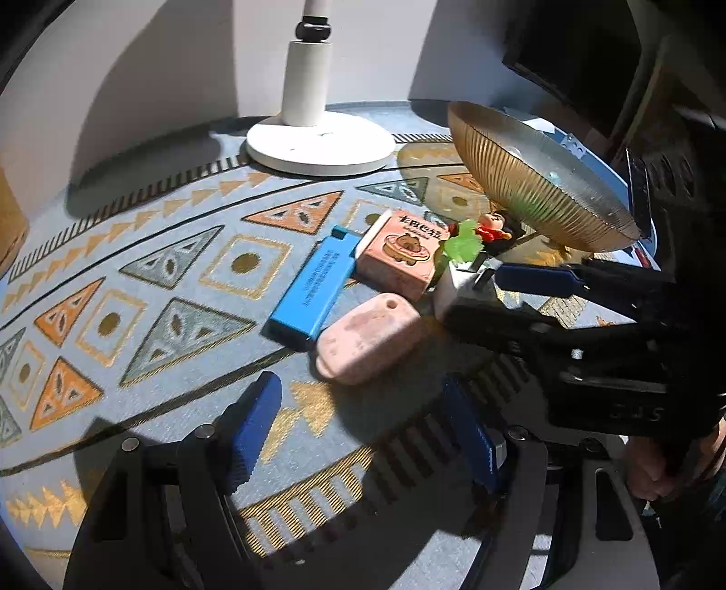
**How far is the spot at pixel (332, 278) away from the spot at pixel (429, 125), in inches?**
14.4 inches

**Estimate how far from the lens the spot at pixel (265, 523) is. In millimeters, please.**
84 millimeters

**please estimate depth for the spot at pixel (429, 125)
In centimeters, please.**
36.5 centimeters

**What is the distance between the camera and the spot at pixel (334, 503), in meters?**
0.095 meters

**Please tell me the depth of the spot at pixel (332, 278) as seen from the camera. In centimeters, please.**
14.7 centimeters

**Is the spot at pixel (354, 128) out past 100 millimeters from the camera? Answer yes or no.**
Yes

